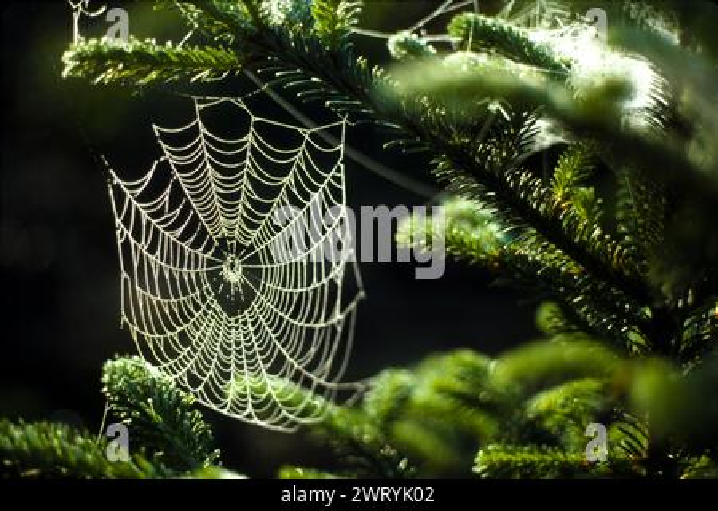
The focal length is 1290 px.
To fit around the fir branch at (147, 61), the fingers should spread 0.024 m.
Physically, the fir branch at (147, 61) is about 0.100 m in length.
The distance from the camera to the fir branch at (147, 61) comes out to 0.719 m.
